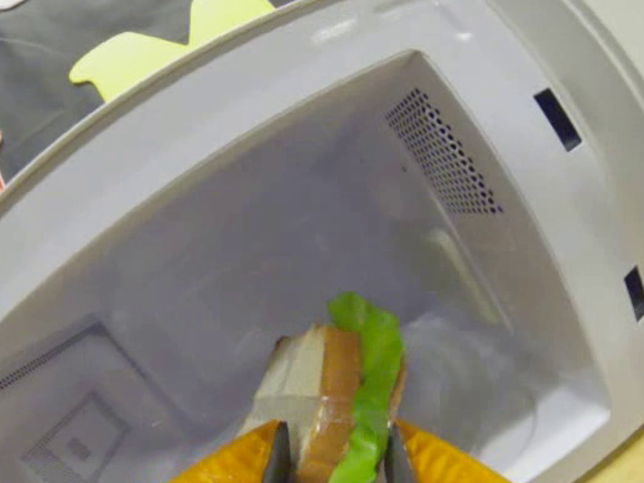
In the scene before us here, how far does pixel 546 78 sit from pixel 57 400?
354 millimetres

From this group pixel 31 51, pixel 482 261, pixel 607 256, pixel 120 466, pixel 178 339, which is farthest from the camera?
pixel 31 51

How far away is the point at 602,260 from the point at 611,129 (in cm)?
5.3

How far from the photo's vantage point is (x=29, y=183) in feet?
0.293

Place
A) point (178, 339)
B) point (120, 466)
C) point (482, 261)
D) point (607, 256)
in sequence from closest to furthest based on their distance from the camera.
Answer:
point (607, 256) < point (482, 261) < point (120, 466) < point (178, 339)

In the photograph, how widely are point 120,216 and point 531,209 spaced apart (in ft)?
0.399

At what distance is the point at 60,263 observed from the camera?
0.310 feet

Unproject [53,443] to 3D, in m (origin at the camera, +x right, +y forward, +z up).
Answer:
(-0.187, 0.191, -0.153)

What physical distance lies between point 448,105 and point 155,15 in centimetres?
61.9

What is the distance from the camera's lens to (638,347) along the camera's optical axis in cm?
12.2

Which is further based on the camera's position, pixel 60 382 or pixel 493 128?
pixel 60 382

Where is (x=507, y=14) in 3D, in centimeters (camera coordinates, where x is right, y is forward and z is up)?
(6.0, 9.9, 8.6)

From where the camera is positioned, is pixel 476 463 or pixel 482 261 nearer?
pixel 476 463

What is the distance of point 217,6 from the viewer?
20.01 inches

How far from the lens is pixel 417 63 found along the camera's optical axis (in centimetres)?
10.8

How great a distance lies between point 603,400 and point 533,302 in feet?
0.214

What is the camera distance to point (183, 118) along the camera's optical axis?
0.311ft

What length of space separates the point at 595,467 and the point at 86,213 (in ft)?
0.840

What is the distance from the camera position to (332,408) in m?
0.119

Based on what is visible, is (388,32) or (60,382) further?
(60,382)

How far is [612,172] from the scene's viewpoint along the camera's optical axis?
0.106 m

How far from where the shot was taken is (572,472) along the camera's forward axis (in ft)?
0.424

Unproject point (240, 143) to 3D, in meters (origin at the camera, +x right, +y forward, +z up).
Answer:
(-0.021, 0.100, 0.030)
